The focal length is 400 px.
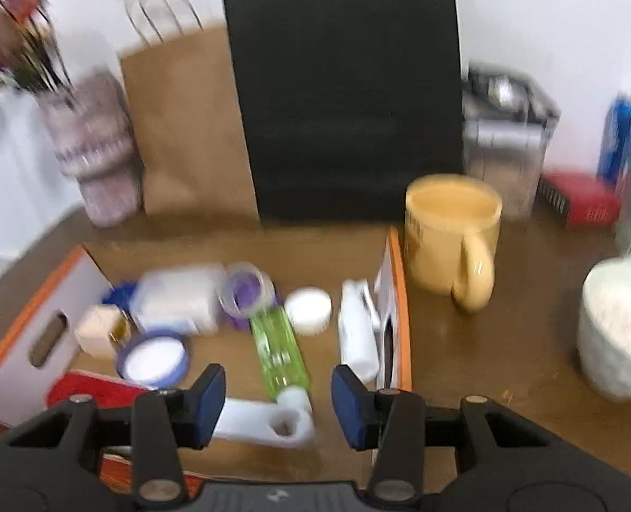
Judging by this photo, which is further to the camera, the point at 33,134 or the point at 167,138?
the point at 33,134

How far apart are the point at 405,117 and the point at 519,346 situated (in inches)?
10.21

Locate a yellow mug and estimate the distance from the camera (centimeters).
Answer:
(453, 236), 33.5 centimeters

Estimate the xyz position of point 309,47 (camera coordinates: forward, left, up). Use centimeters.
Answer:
(38.8, 0.3, 22.5)

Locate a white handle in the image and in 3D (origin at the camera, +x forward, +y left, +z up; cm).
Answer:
(265,421), at (23.4, 3.0, -10.3)

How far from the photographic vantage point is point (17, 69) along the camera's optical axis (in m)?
0.400

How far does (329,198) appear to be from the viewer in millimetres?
484

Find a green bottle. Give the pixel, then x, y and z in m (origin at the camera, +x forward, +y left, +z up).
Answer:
[281, 356], at (0.290, 0.025, -0.075)

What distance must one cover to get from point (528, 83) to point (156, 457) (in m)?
0.533

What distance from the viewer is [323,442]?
25.8cm

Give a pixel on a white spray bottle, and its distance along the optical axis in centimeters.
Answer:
(356, 330), 31.0 centimeters

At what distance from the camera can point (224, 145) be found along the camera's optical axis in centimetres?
50.5

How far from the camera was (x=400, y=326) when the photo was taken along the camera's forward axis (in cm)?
25.0

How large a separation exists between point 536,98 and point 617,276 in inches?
9.64

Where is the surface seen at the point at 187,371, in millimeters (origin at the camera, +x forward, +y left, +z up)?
(322, 110, -99)

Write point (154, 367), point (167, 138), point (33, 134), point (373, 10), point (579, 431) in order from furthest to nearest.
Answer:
point (33, 134) → point (167, 138) → point (373, 10) → point (154, 367) → point (579, 431)

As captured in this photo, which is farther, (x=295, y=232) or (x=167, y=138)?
(x=167, y=138)

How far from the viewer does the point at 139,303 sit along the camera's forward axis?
35.1cm

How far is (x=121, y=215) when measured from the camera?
59.0cm

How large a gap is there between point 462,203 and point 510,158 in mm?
102

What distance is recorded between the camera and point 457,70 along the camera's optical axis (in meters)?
0.365
